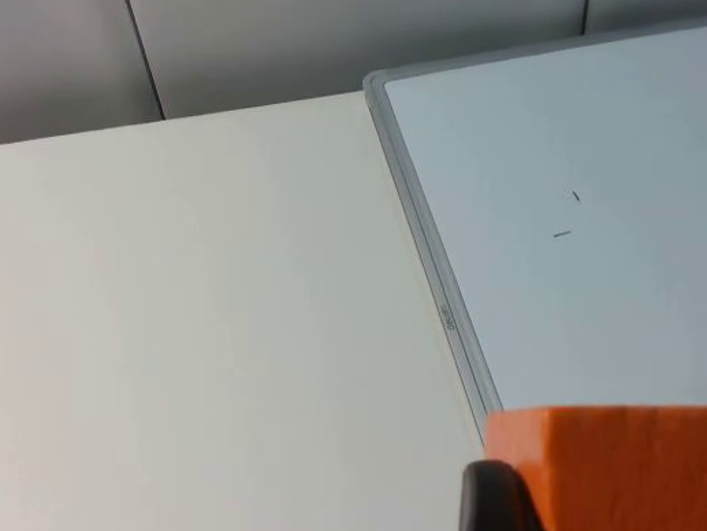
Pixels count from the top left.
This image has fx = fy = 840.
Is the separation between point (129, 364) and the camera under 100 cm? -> Yes.
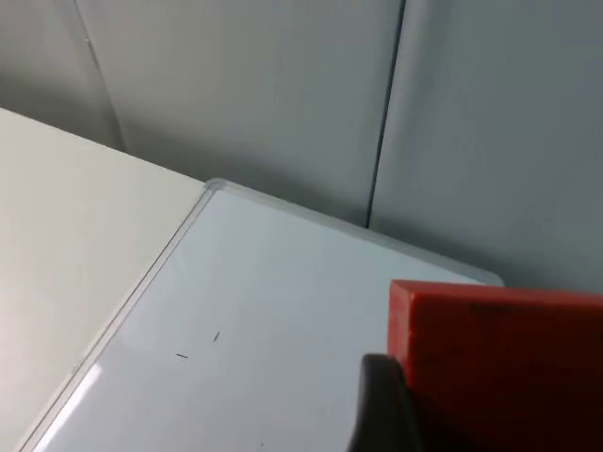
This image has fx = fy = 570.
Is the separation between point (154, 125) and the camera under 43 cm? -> No.
